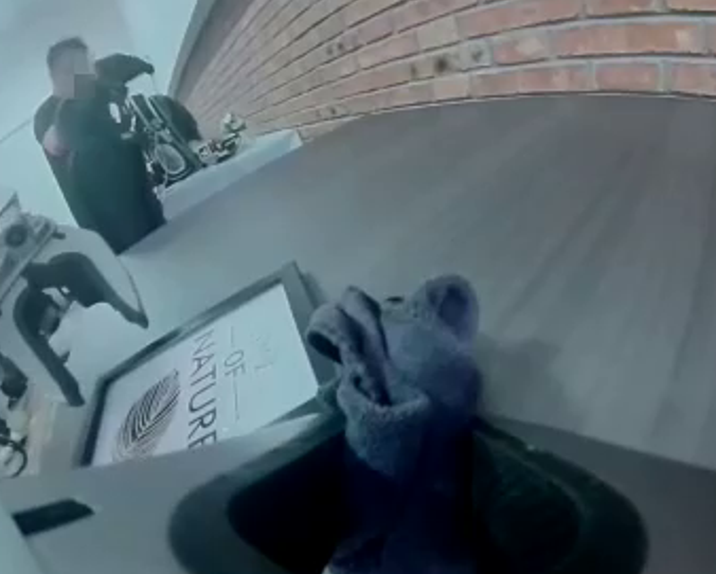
From the viewpoint of this photo, the surface at <257, 47> is 44.0 inches away.
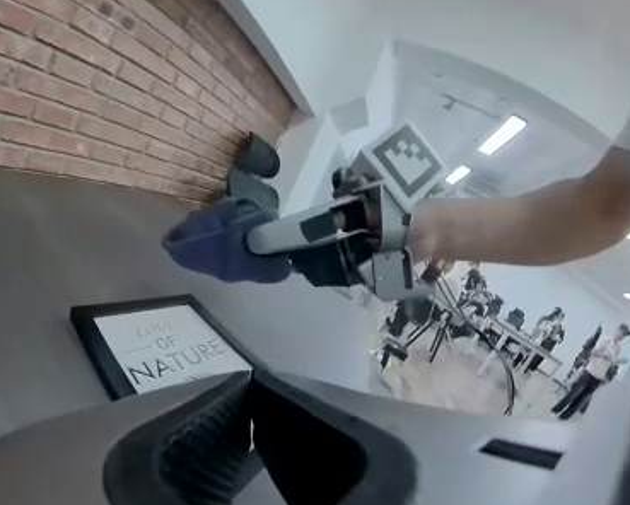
From the viewpoint of this photo, the surface at <277, 384> is 3.7 inches away.
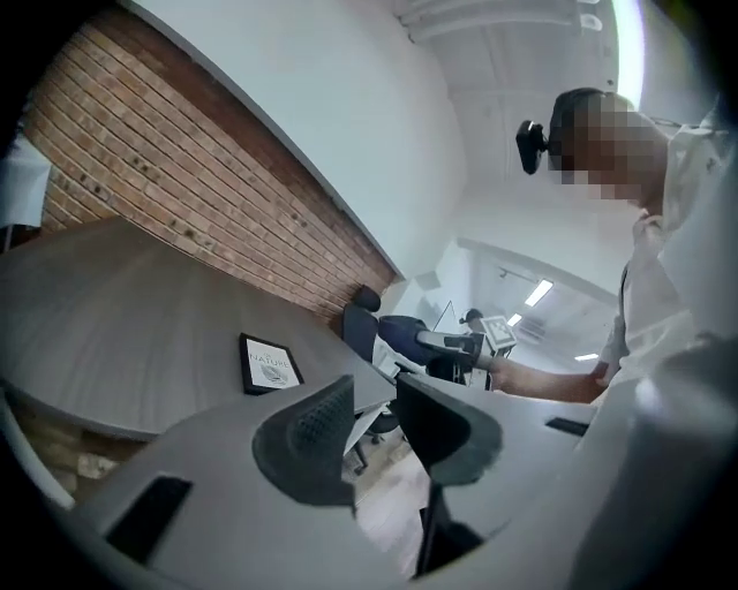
From the viewpoint of this photo, the surface at <384, 173> is 39.6 inches away.
